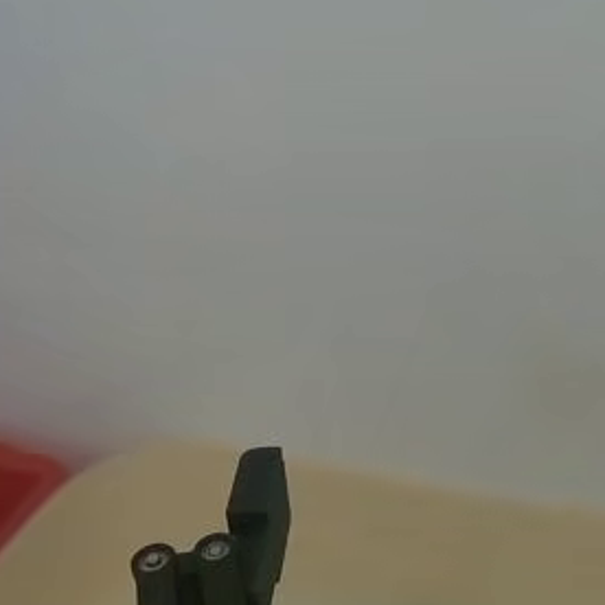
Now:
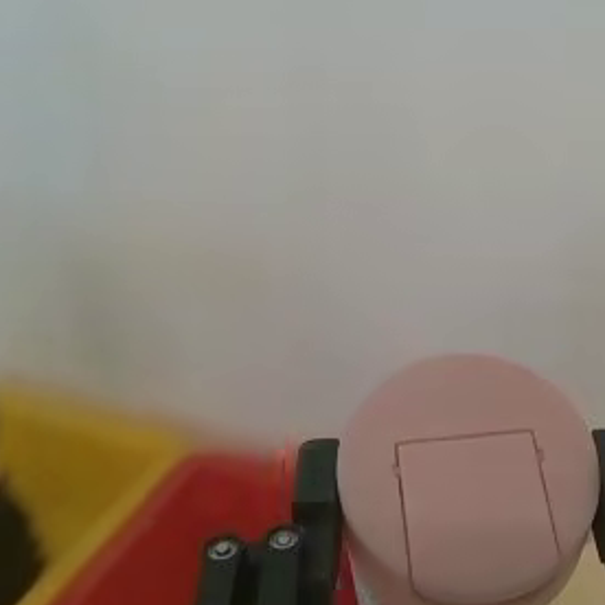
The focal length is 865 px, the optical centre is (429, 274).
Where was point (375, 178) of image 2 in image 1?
out of view
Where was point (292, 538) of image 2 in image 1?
on the gripper
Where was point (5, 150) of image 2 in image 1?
out of view
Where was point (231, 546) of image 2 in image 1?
on the gripper
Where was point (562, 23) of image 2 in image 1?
out of view
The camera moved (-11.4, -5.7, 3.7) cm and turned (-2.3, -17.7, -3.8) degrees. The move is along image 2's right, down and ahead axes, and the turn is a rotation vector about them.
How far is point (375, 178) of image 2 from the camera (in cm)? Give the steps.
In image 1: out of view, so can't triangulate
Estimated depth ≈ 36.7 cm
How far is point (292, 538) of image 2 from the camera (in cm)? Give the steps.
In image 1: it moves with the camera, so can't triangulate
Estimated depth ≈ 15.0 cm
